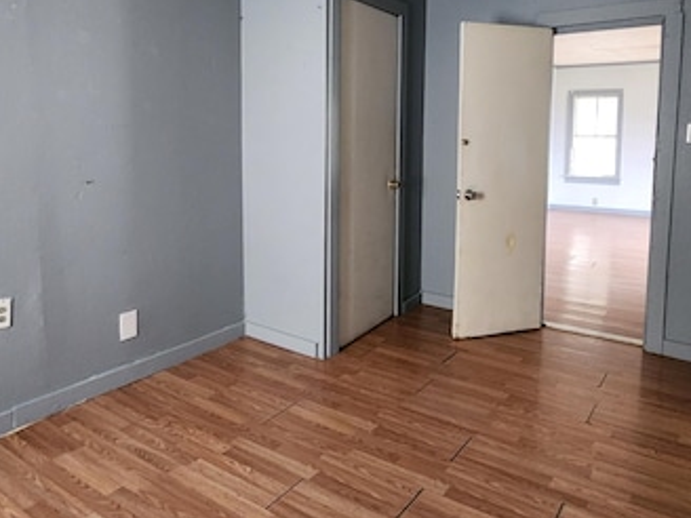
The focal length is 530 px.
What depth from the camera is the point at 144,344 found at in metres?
2.92

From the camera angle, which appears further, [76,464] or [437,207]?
[437,207]

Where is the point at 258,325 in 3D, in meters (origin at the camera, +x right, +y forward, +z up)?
(-0.55, 3.45, -0.39)

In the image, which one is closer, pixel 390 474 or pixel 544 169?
pixel 390 474

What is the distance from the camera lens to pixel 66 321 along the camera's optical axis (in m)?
2.55

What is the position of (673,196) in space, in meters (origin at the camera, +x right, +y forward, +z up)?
(1.90, 3.05, 0.38)

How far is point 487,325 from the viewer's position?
3.49 meters

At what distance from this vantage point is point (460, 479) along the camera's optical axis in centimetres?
214

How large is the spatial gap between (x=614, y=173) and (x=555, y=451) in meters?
7.30

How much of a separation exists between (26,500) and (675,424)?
104 inches

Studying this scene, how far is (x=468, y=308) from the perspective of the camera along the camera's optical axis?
3.42m

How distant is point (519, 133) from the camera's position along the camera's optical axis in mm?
3304

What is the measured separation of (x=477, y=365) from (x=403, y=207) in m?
1.22

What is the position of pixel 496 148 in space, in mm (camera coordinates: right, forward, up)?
(942, 3260, 709)

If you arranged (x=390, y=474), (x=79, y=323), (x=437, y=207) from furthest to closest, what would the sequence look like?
(x=437, y=207) → (x=79, y=323) → (x=390, y=474)

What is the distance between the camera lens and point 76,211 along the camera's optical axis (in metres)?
2.49

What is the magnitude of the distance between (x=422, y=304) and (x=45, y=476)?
8.82 ft

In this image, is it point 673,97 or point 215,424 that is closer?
point 215,424

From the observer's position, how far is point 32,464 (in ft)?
7.28

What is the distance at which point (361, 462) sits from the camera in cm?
224

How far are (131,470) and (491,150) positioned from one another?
2516 millimetres

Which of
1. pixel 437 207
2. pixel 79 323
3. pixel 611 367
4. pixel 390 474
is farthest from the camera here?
pixel 437 207

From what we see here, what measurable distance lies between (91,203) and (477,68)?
2.25m
